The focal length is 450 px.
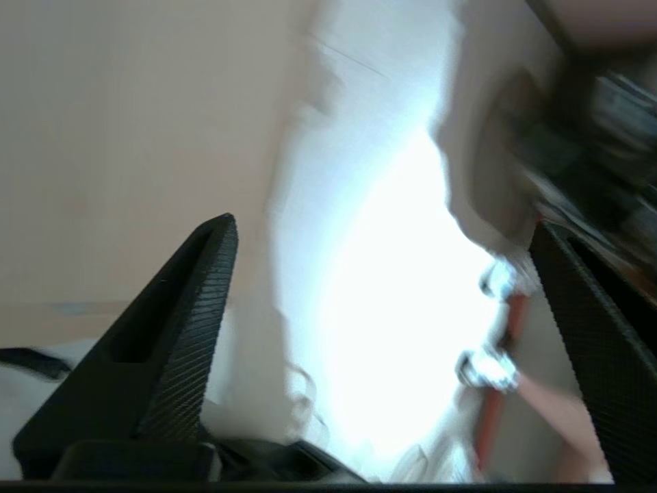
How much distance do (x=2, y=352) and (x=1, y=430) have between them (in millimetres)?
130

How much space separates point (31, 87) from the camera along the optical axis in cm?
35.4

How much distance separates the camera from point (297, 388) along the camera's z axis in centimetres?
80.1

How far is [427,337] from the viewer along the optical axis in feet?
3.40

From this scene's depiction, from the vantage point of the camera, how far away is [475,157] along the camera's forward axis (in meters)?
1.01

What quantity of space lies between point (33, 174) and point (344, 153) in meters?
0.50

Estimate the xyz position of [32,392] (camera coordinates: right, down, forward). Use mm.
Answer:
(-339, 168, 521)

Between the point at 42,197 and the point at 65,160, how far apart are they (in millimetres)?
35

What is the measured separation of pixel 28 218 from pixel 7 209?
0.051 feet

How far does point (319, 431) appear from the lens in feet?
2.85

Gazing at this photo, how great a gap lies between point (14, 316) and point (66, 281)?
0.05 meters

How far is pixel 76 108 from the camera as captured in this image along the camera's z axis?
1.233ft

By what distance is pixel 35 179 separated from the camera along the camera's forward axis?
36.6 centimetres

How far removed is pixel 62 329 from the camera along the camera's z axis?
0.40 metres

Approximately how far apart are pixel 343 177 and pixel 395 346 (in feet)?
1.33

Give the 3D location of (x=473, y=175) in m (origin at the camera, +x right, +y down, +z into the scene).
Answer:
(0.333, -0.163, 1.015)

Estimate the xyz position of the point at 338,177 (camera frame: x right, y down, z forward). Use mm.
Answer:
(18, -121, 780)

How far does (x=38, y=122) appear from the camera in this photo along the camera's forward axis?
359 millimetres
